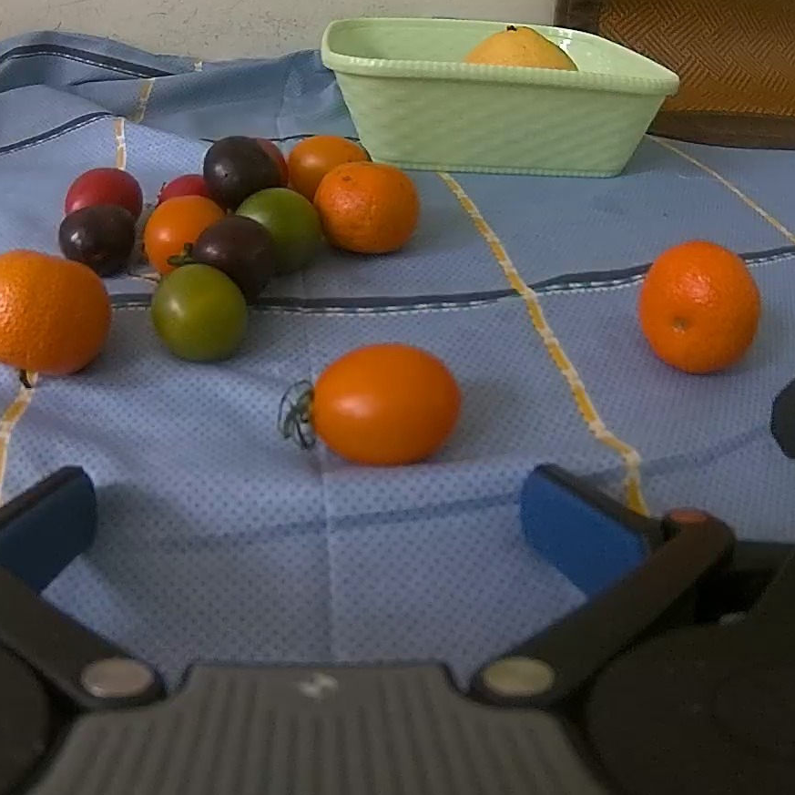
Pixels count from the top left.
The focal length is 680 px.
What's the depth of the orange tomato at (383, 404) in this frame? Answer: 15.0 cm or so.
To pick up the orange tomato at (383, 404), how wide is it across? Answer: My estimate is 3.5 cm.
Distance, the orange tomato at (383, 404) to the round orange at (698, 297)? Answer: Approximately 9.7 cm.
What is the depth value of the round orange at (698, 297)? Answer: The camera is 16.9 cm from the round orange at (698, 297).
